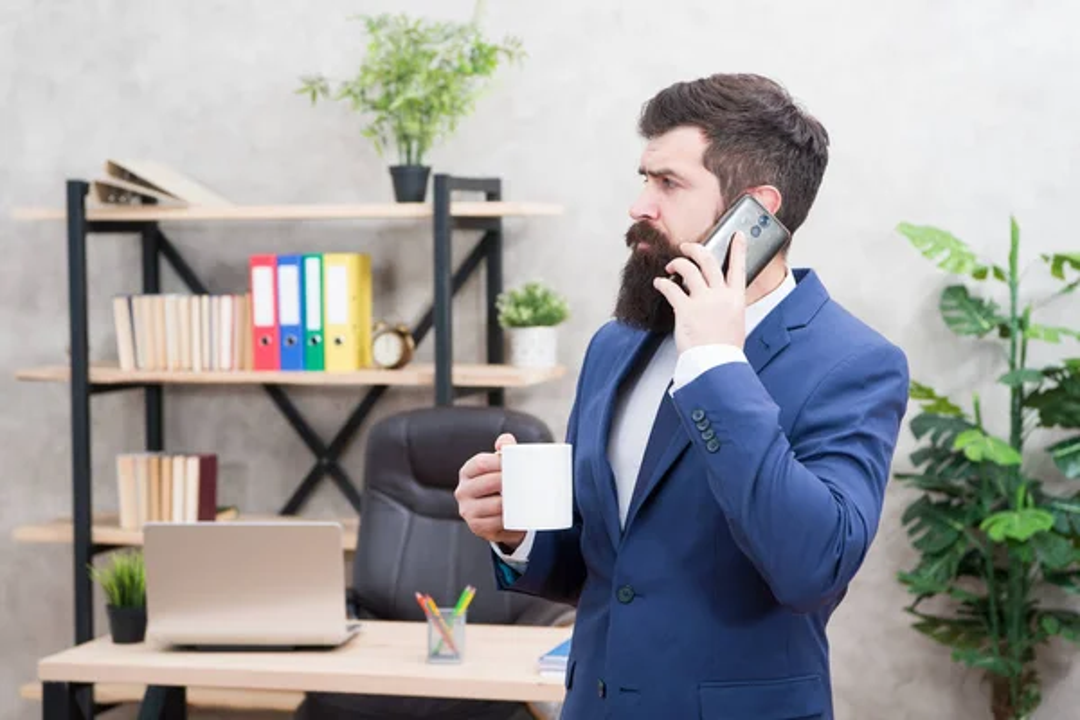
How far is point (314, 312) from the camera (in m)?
3.834
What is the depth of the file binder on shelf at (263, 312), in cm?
386.1
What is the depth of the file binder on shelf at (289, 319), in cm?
384.8
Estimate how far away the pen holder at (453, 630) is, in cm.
261.1
